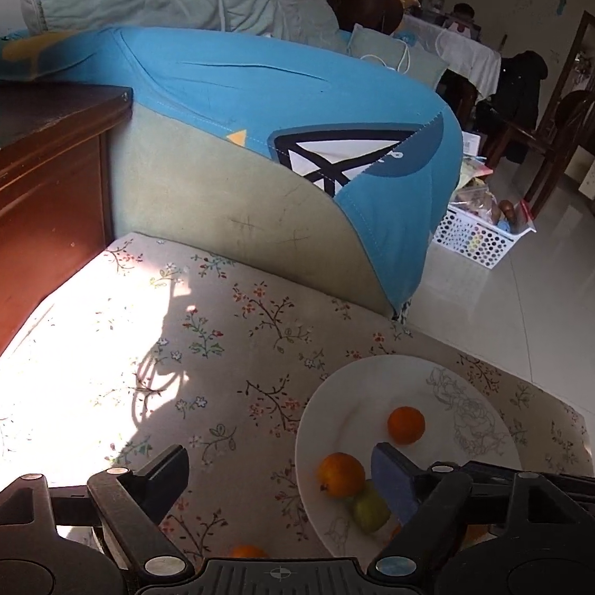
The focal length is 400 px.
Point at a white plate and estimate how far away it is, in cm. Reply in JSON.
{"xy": [347, 414], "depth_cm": 30.1}
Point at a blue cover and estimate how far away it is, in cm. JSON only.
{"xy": [223, 83], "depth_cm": 26.1}
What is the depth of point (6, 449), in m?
0.233
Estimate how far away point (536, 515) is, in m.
0.077
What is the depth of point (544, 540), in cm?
5.8
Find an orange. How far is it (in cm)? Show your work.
Pixel: (340, 476)
Opposite edges: (341, 452), (341, 497)
Span in the image = 497 − 452 = 45 px
True span ≈ 3.0 cm
Distance from the camera = focal length × true span / span in the image = 400 × 3.0 / 45 = 26.7 cm
